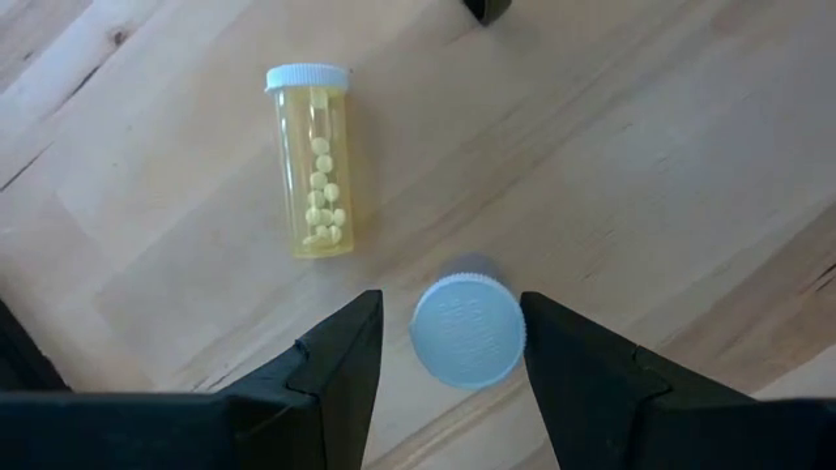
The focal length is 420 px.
If this image were projected onto a thin screen and watched from behind the screen, would the upright white-capped bottle near (469, 330) appear to the right or left of the yellow bottle near (315, 162)?
left
Drawing a vertical line through the upright white-capped bottle near (469, 330), how many of the yellow bottle near (315, 162) and the upright white-capped bottle near (469, 330) lie strictly to its right in the picture: none or one?
none
Cropping in from just one edge, from which edge, bottom or top, would the yellow bottle near (315, 162) survive longer than the upright white-capped bottle near (469, 330)?
bottom
If the camera's view of one object were obstructed by the other after lining them up, which would be doing the obstructing, the upright white-capped bottle near (469, 330) or the yellow bottle near (315, 162)?
the upright white-capped bottle
With two side-by-side cameras at this spot, which would have the smaller pixel offset between views: the yellow bottle near (315, 162) or the upright white-capped bottle near (469, 330)?
the yellow bottle
